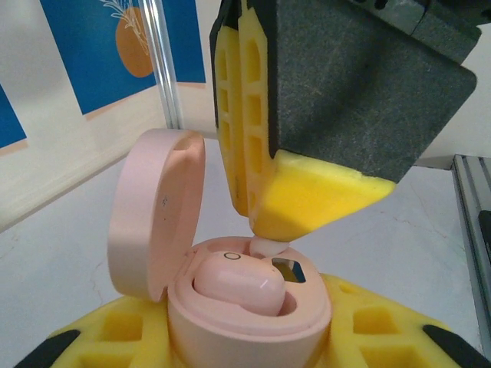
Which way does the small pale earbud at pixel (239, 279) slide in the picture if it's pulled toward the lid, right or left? left
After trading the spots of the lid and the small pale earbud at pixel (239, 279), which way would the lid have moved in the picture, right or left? right
